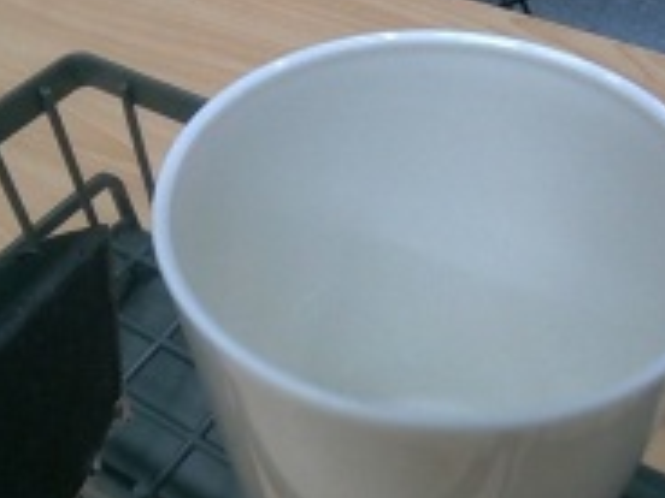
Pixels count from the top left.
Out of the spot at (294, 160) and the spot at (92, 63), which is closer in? the spot at (294, 160)
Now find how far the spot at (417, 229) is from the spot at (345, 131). 0.026 metres
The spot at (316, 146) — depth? 0.131 metres
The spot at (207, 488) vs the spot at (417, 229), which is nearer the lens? the spot at (417, 229)
